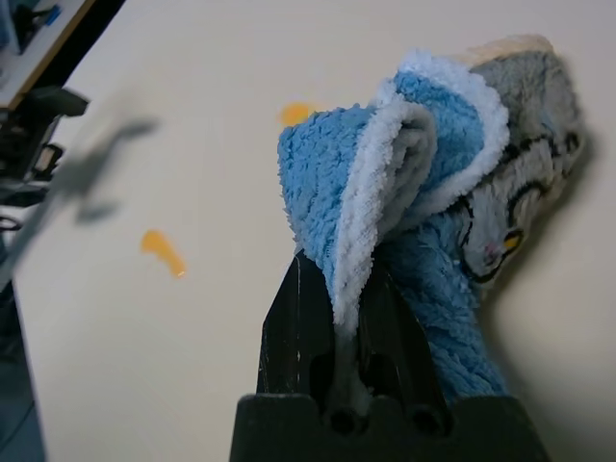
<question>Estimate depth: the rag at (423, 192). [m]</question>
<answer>It's 0.106 m away.</answer>
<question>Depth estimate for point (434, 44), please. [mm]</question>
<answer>I'd estimate 162 mm.</answer>
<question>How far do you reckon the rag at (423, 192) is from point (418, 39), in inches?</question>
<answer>Around 4.0 in, point to point.</answer>
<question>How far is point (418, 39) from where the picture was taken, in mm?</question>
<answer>Around 170 mm.</answer>
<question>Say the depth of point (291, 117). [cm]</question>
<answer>Looks like 20.7 cm.</answer>
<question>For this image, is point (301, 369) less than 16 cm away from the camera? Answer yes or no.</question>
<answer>yes</answer>
